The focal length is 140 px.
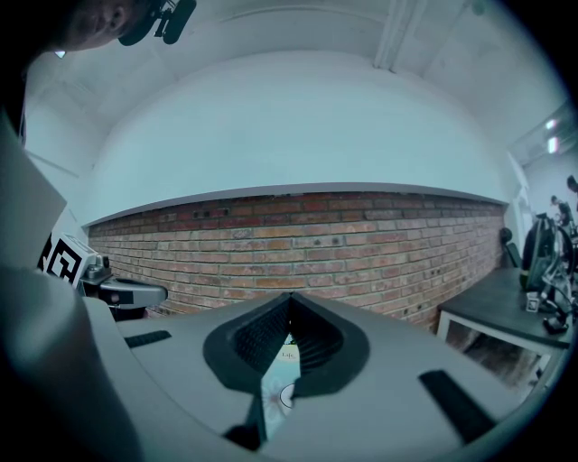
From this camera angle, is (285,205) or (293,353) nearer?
(293,353)

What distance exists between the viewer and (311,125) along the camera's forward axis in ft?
1.813

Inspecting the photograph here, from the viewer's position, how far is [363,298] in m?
0.555

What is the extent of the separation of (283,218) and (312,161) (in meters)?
0.282

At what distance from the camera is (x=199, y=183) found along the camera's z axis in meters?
0.538

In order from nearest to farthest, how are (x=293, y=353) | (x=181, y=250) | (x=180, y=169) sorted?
(x=293, y=353) → (x=180, y=169) → (x=181, y=250)

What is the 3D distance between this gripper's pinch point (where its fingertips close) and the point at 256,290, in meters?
0.556

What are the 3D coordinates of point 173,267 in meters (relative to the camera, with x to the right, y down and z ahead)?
(-0.663, 0.223, 0.625)

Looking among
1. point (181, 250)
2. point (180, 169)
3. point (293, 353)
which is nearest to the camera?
point (293, 353)

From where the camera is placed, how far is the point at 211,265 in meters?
0.616

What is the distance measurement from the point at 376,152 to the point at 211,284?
3.328 feet

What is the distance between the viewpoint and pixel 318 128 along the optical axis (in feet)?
1.798

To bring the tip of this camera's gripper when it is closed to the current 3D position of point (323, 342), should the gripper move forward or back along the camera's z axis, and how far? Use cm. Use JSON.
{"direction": "back", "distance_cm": 4.5}

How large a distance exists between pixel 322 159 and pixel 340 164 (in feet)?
0.244

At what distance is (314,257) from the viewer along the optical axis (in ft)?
1.964

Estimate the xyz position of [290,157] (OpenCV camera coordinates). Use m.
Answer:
(0.002, -0.298, 0.530)

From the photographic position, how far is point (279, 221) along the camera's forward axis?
633 mm

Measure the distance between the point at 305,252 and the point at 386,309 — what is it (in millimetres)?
511

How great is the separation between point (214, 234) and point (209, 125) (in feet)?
2.015

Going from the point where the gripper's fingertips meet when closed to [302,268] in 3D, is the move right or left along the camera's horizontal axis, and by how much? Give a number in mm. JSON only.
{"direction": "right", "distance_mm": 66}

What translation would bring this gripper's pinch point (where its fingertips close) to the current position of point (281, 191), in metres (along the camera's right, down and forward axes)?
(-0.030, -0.214, 0.472)

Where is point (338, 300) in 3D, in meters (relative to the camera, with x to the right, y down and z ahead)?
(0.220, 0.327, 0.561)

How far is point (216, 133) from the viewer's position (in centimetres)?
58.0

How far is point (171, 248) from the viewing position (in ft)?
2.111

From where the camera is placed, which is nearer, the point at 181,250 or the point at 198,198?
the point at 198,198

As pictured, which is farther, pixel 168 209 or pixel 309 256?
pixel 168 209

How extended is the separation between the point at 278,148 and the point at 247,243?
1.482 feet
